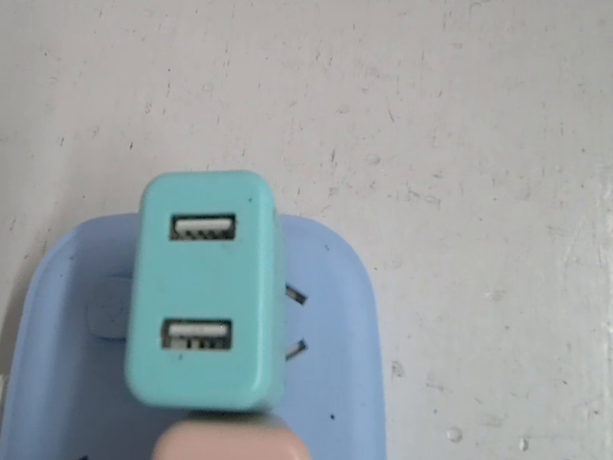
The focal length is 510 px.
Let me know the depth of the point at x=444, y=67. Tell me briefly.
Depth: 0.173 metres.
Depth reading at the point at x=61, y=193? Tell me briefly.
Roughly 0.161 metres.
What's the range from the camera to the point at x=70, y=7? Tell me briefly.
It's roughly 0.178 metres from the lens.
